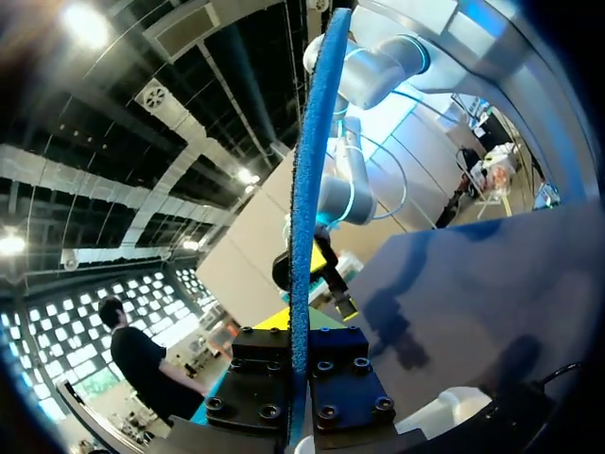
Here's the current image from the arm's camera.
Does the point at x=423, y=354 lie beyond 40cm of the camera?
no
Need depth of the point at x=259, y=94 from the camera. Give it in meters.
Roughly 4.981m.
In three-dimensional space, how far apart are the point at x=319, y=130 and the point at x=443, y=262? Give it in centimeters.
About 50.8cm apart.
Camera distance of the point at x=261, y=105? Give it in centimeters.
I'd say 542.7cm.
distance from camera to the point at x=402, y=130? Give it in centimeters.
Approximately 204.4cm.
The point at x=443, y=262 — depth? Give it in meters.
It's 0.406m away.
